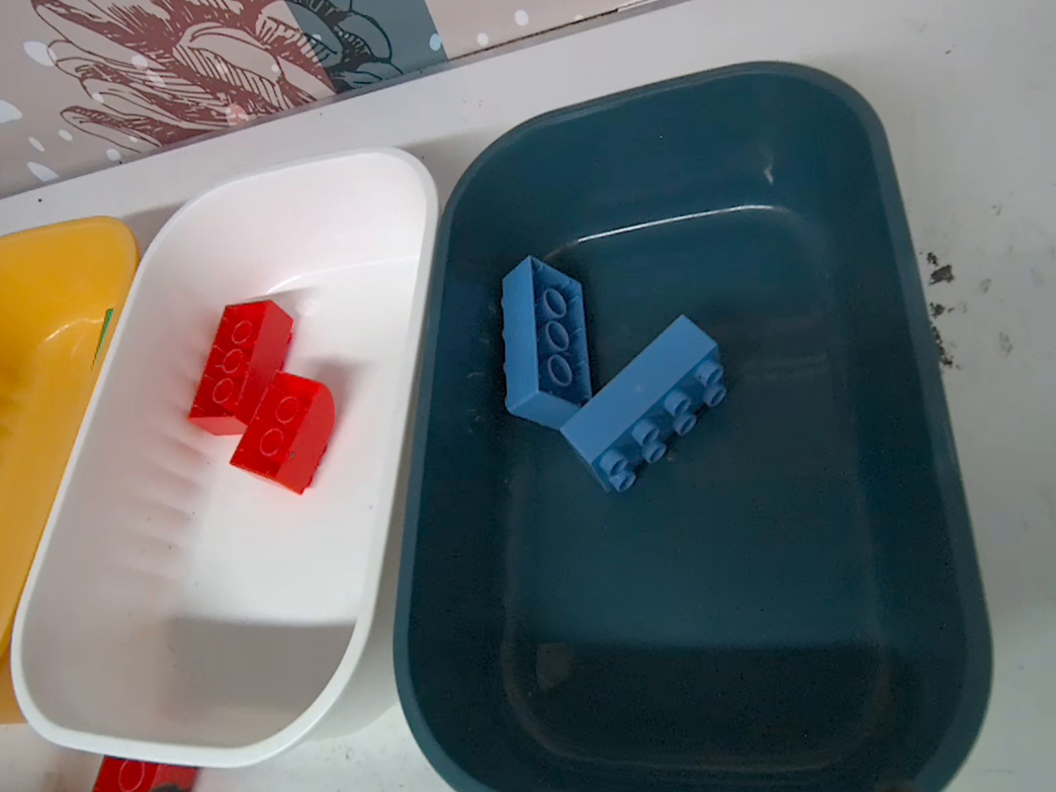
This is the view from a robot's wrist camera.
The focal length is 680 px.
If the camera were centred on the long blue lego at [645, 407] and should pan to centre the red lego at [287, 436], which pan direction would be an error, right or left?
right
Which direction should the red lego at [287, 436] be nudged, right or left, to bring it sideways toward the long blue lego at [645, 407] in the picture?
right
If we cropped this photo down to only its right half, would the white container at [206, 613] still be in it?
no
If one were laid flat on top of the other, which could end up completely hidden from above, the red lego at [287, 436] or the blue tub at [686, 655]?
the red lego
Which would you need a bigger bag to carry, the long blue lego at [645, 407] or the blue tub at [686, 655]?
the blue tub
